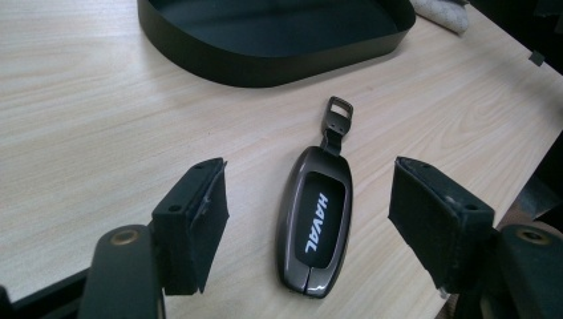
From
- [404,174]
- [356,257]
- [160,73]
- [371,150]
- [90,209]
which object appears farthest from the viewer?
[371,150]

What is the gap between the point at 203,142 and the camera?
176 millimetres

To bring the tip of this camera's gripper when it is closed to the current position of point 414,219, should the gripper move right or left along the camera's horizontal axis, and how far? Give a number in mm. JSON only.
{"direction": "right", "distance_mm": 30}

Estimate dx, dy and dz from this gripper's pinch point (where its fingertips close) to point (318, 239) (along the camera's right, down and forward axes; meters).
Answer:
(0.009, 0.036, 0.040)

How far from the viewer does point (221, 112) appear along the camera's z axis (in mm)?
193

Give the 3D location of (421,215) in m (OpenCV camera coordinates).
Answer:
(0.040, 0.016, 0.082)

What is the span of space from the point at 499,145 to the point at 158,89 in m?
0.311

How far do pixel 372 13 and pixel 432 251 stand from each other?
1.118 ft

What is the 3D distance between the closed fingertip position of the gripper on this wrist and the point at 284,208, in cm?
5.1

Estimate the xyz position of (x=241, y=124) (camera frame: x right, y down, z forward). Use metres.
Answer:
(-0.026, -0.023, 0.193)

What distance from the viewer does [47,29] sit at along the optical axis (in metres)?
0.185

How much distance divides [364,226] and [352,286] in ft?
0.126

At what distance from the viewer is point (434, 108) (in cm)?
27.9

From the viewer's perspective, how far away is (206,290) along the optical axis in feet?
0.437

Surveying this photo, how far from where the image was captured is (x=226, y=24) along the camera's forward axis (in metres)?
0.244

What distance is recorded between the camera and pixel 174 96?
18.8 centimetres

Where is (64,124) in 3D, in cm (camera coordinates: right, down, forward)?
(-11.7, -1.9, 15.5)

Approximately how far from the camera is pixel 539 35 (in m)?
0.474

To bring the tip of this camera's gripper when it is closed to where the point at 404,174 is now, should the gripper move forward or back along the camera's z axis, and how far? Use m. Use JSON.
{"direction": "back", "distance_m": 0.022}

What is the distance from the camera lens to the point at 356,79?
0.264m

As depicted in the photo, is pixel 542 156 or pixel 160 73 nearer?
pixel 160 73

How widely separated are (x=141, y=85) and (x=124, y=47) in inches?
1.48

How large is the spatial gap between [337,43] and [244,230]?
0.706 ft

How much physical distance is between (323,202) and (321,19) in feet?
0.719

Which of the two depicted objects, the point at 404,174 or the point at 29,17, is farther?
the point at 29,17

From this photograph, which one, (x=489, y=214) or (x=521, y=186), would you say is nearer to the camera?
(x=489, y=214)

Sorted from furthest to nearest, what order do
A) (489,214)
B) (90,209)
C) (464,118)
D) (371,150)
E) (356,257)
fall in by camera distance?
(464,118) → (371,150) → (356,257) → (90,209) → (489,214)
